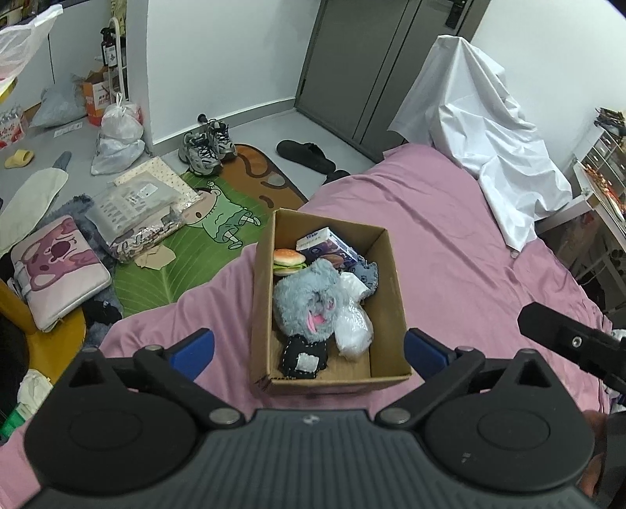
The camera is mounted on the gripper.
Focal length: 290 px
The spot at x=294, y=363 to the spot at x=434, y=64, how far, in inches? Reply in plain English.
The segment joining the spot at x=294, y=363 and the spot at x=434, y=64 has a length of 34.7 in.
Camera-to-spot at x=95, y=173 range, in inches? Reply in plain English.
Seen from the camera, the spot at x=95, y=173 lies at a depth of 37.4 in.
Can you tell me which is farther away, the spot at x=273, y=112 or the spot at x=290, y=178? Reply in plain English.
Comparing how far the spot at x=273, y=112 and the spot at x=290, y=178 are from the camera, the farther is the spot at x=273, y=112.
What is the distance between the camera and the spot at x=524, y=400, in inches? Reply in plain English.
The distance from the camera to the spot at x=524, y=400 is 2.1 in.
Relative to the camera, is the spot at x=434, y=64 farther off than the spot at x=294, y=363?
yes
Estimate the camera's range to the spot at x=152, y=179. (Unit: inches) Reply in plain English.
From the lens, the spot at x=152, y=179 is about 38.2 in away.
